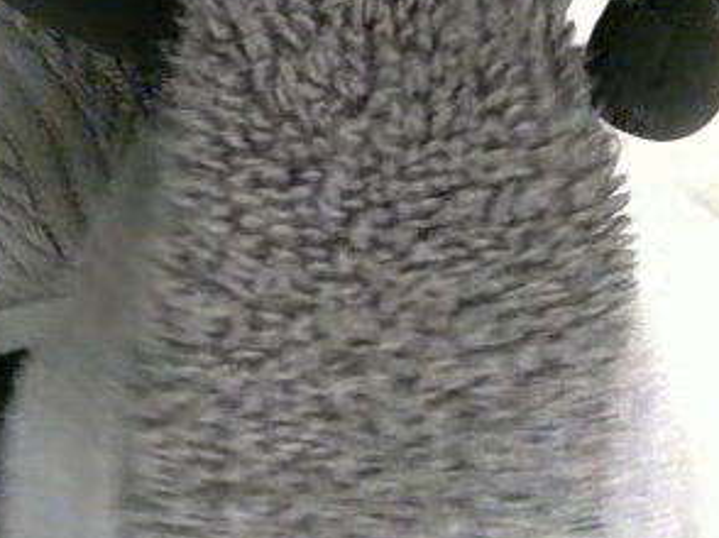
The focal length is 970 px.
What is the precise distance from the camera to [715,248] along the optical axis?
65.2cm

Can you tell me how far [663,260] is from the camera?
23.10 inches

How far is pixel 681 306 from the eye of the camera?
0.551m

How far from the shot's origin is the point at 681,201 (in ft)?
2.267
